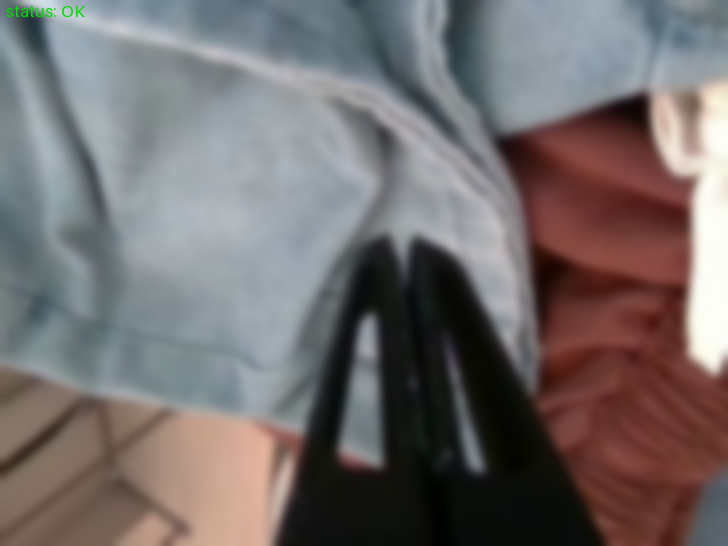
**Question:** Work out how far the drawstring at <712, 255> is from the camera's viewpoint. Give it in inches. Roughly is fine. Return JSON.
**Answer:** {"answer_in": 6}

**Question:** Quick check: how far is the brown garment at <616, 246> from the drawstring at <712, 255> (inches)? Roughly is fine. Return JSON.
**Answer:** {"answer_in": 1}

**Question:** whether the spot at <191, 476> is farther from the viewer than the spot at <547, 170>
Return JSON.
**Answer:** {"answer": true}

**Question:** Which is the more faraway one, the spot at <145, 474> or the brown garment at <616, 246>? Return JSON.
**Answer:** {"answer": "spot at <145, 474>"}

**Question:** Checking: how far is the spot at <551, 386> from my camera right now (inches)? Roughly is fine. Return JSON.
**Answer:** {"answer_in": 9}

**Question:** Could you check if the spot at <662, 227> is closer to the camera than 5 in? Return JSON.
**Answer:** {"answer": false}

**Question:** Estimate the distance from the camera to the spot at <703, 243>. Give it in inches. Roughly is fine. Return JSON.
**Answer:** {"answer_in": 6}

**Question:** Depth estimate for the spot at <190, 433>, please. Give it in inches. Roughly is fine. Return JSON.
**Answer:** {"answer_in": 64}

